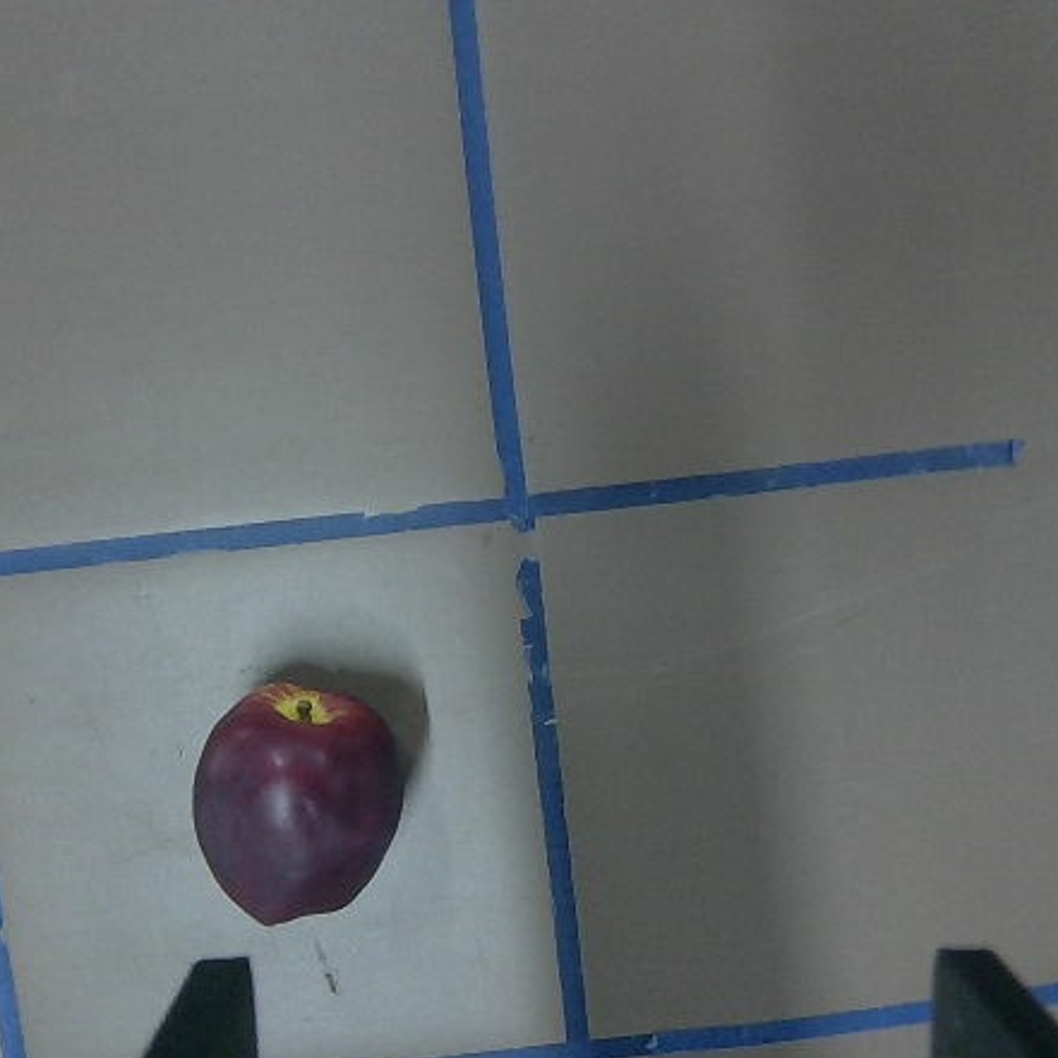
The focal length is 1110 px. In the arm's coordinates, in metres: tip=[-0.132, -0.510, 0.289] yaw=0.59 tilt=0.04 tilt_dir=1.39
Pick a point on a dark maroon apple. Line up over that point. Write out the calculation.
Dark maroon apple: at (298, 783)
Where the gripper would land: (516, 654)
Offset right in the picture ≈ -0.081 m
Offset up in the picture ≈ -0.035 m
Picture right, in the arm's axes = (cos(yaw), sin(yaw)) = (cos(0.59), sin(0.59)) = (0.831, 0.556)
Picture up, in the arm's axes = (-sin(yaw), cos(yaw)) = (-0.556, 0.831)
Move = offset right · picture right + offset up · picture up = -0.081 · (0.831, 0.556) + (-0.035) · (-0.556, 0.831) = (-0.048, -0.074) m
New position = tip + move = (-0.132, -0.510) + (-0.048, -0.074) = (-0.180, -0.584) m
Length of the move = √((-0.048)² + (-0.074)²) = 0.088 m
Lined up before moving (within 0.02 m)? 0.088 ≥ 0.02, so no
